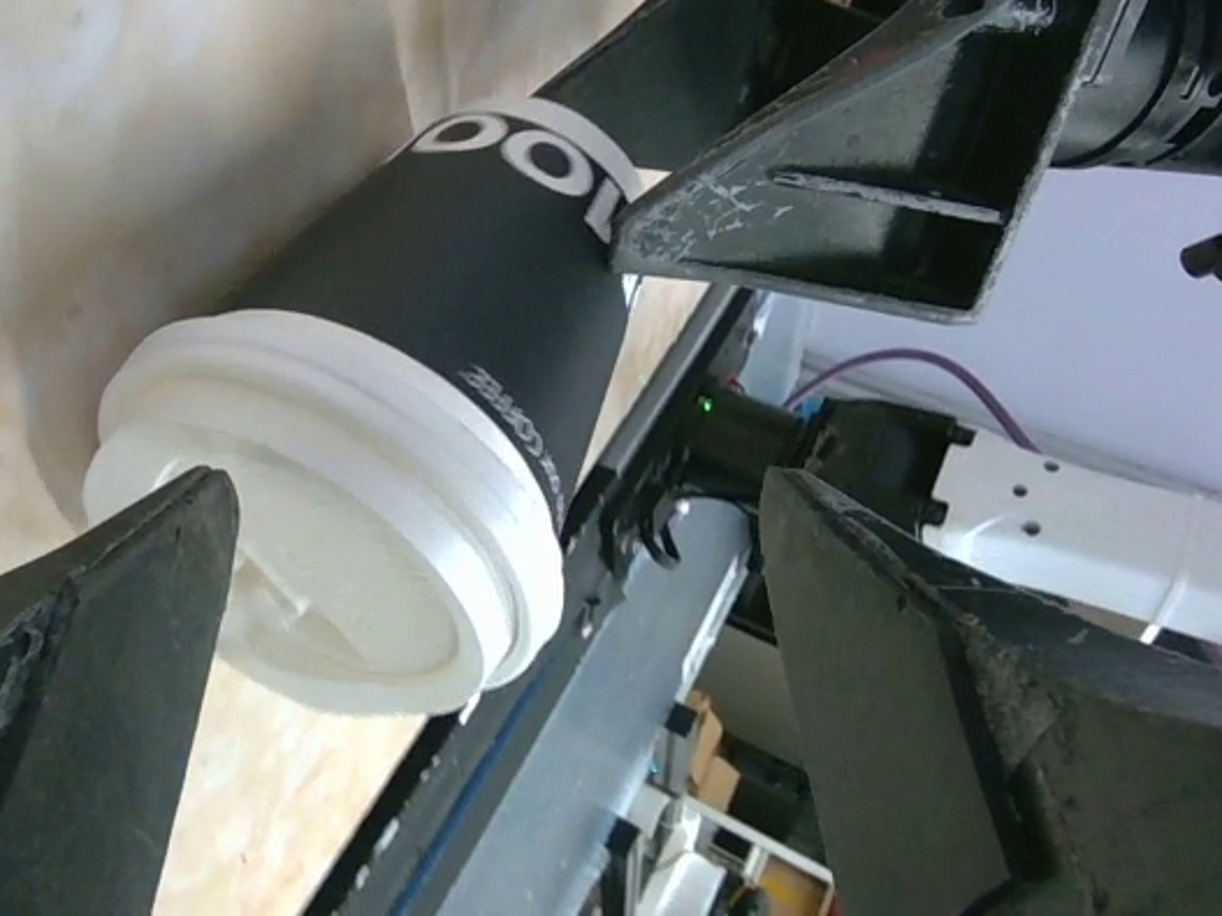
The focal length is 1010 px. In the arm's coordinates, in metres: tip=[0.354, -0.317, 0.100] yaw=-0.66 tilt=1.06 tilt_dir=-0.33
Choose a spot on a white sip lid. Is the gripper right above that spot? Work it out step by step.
White sip lid: at (393, 613)
Where the gripper would land: (465, 478)
Error right in the picture ~ -0.011 m
Error up in the picture ~ -0.024 m
Picture right, in the arm's axes = (cos(yaw), sin(yaw)) = (cos(-0.66), sin(-0.66)) = (0.790, -0.613)
Picture up, in the arm's axes = (-sin(yaw), cos(yaw)) = (0.613, 0.790)
Move = error right * picture right + error up * picture up = -0.011 * (0.790, -0.613) + (-0.024) * (0.613, 0.790) = (-0.023, -0.012) m
New position = tip + move = (0.354, -0.317) + (-0.023, -0.012) = (0.331, -0.329) m
Length of the move = sqrt((-0.023)**2 + (-0.012)**2) = 0.026 m
Lined up (within 0.02 m)? 0.026 >= 0.02, so no
